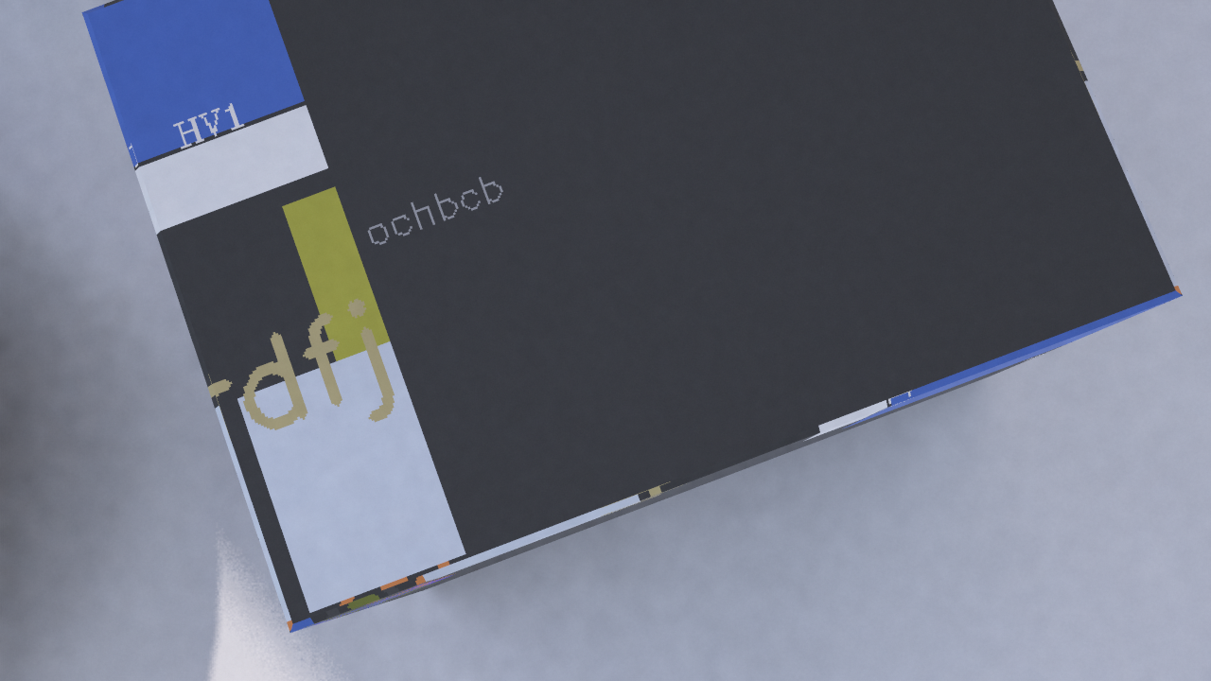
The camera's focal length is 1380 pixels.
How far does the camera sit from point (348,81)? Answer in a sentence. From the viewpoint of this photo, point (348,81) is 6.3 inches away.
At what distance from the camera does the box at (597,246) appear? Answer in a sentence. In this image, the depth of the box at (597,246) is roughly 6.2 inches.
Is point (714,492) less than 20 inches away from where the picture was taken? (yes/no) Yes
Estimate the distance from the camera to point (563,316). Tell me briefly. The picture puts point (563,316) at a depth of 6.2 inches.
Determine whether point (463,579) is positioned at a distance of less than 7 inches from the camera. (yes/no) No
